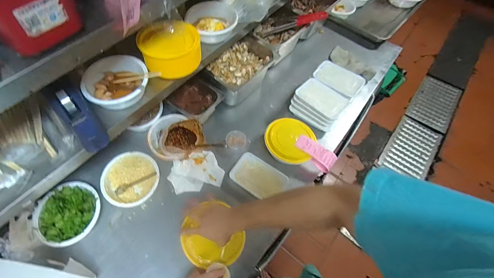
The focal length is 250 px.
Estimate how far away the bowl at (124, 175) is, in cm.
77.6
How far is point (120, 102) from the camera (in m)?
0.645
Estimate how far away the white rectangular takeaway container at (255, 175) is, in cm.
79.1
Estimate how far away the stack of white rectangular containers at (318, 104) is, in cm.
90.8
